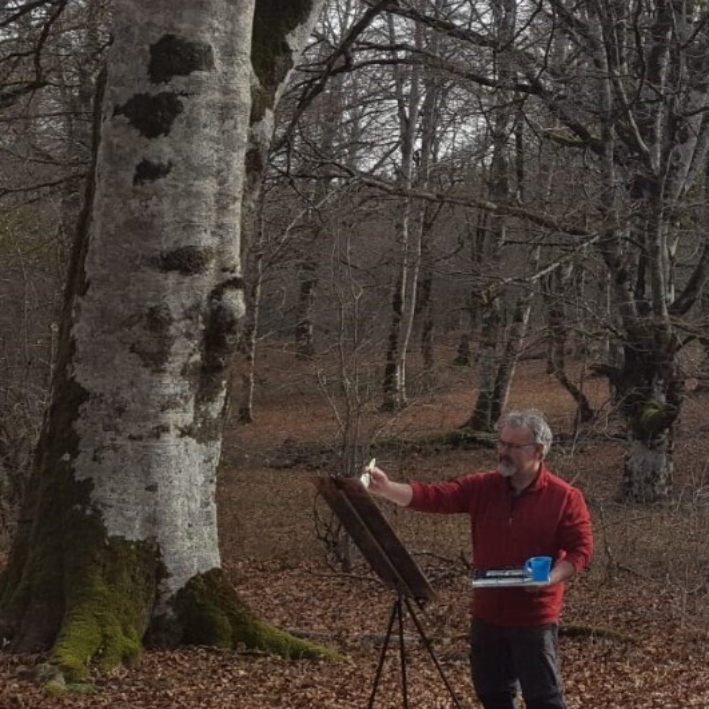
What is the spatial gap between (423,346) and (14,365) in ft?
43.2

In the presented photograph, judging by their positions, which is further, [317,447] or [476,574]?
[317,447]

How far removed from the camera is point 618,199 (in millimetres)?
16136

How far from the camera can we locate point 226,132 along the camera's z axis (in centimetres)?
762

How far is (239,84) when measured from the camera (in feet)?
25.1

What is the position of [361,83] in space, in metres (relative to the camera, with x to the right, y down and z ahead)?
(0.14, -5.89, 28.11)

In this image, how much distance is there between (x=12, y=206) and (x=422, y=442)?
985 cm

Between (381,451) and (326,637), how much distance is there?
317 inches

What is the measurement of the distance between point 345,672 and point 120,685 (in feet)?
4.82

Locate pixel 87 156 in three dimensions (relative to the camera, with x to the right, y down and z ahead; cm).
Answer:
(-305, -226, 1486)

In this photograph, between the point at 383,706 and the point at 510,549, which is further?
the point at 383,706

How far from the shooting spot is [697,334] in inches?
588

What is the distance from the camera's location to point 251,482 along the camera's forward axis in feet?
65.1

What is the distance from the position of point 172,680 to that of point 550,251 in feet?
63.4

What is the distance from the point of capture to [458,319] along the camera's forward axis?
3629 cm

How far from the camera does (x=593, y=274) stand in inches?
783

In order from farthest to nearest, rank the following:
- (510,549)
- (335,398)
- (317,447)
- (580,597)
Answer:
(317,447), (335,398), (580,597), (510,549)

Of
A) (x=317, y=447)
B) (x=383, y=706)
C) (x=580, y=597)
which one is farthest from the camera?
(x=317, y=447)

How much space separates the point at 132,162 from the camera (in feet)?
24.4

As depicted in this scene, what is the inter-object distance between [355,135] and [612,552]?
17.3 meters

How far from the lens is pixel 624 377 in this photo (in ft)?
57.6

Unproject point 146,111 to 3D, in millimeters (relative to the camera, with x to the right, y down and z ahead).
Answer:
(-1199, -1400, 7476)

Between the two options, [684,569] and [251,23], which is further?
[684,569]
